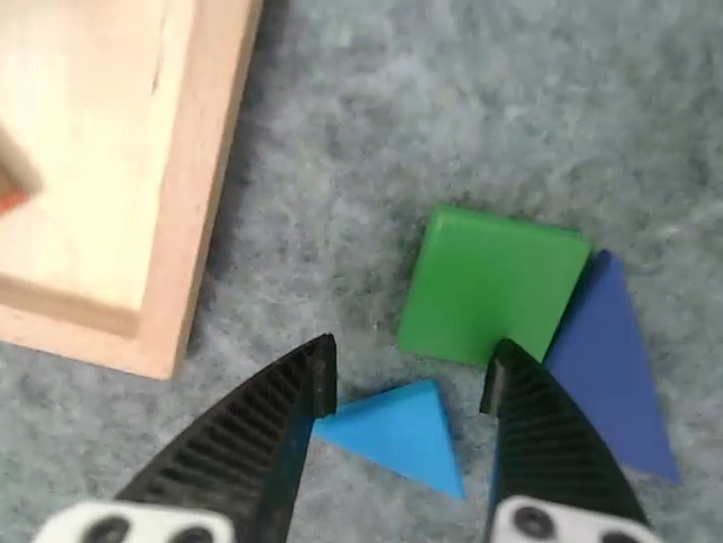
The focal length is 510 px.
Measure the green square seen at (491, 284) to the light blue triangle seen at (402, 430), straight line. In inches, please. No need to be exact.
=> 2 inches
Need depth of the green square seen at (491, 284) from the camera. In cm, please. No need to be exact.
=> 11 centimeters
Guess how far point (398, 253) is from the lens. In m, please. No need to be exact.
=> 0.12 meters
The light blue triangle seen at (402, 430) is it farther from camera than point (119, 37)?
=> yes
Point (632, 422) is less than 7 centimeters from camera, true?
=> no
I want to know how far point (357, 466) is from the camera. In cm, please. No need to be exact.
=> 15 centimeters
